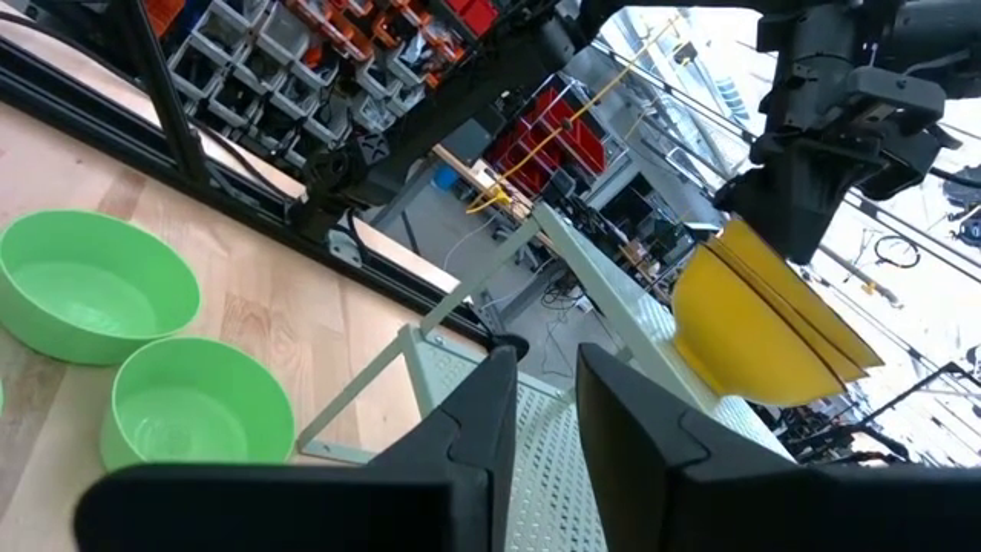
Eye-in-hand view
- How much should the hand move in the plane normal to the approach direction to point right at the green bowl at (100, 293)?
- 311 mm to the left, 87 mm down
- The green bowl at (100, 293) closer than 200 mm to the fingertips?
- no
